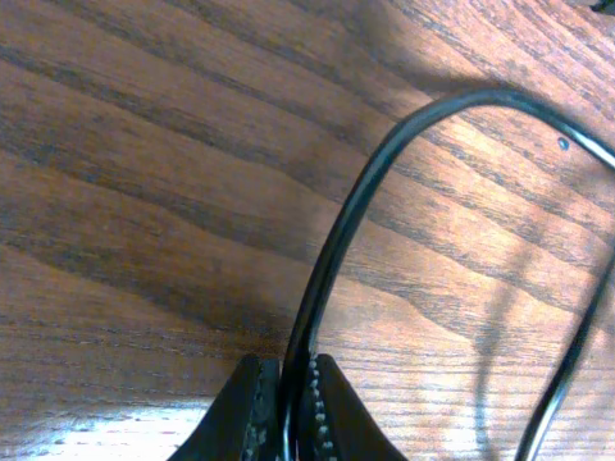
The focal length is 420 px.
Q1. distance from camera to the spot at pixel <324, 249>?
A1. About 97 mm.

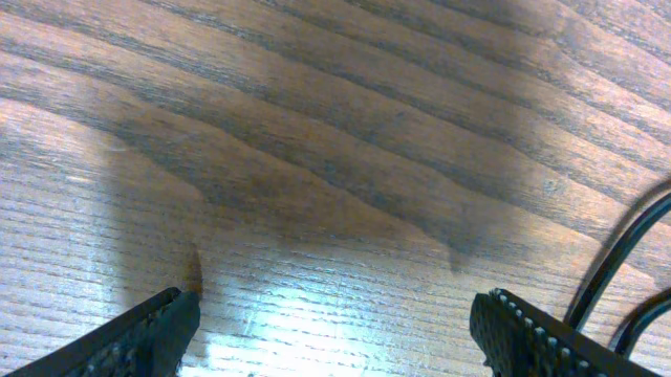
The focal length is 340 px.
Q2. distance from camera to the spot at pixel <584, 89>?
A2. About 107 mm.

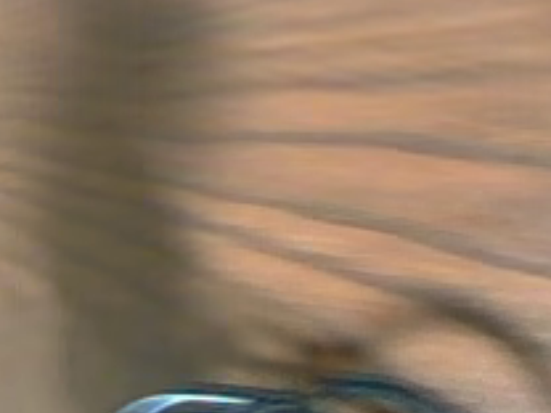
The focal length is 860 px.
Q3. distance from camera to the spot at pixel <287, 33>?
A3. About 190 mm.

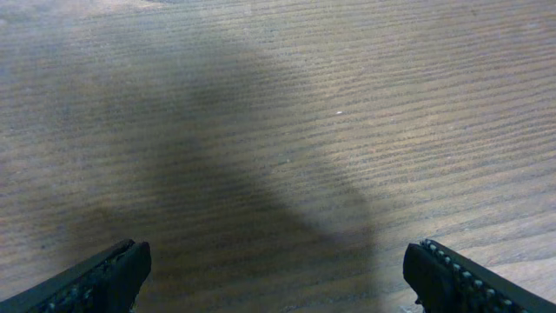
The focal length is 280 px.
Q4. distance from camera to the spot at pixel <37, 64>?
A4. About 134 mm.

